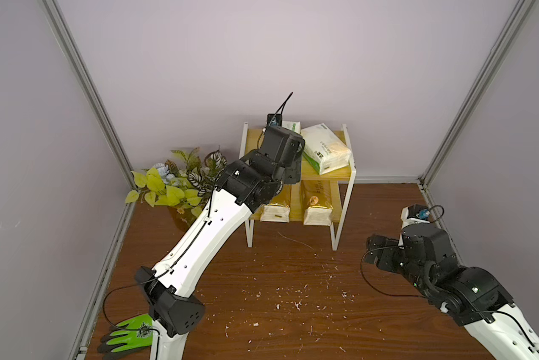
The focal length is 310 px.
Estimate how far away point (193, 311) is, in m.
0.518
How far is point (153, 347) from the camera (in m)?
0.587
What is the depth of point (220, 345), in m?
0.851
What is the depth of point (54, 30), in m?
0.810
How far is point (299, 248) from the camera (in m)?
1.042
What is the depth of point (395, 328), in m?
0.857
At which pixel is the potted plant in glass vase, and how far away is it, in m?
(178, 182), 0.937 m
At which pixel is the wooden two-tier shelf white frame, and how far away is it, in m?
(321, 199), 0.846 m
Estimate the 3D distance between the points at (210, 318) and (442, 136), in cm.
101.1
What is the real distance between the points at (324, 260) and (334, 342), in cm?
25.9
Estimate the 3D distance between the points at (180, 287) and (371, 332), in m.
0.625
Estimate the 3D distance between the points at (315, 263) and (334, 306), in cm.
14.9
